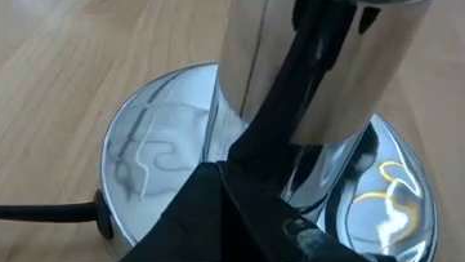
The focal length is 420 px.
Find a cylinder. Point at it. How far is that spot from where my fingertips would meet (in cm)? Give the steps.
Where the fingertips would meet: pixel (220, 182), depth ~ 11.0 cm
Cylinder: pixel (360, 27), depth ~ 7.9 cm
Forward = object depth - fingertip depth = 7.9 - 11.0 = -3.1 cm
Right of the fingertips ~ 2.4 cm
Down from the fingertips ~ -3.5 cm
Straight-line distance = sqrt(forward**2 + right**2 + down**2) = sqrt((-3.1)**2 + 2.4**2 + (-3.5)**2) = 5.3 cm
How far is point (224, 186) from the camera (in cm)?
8.9
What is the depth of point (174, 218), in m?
0.073
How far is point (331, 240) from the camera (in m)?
0.068
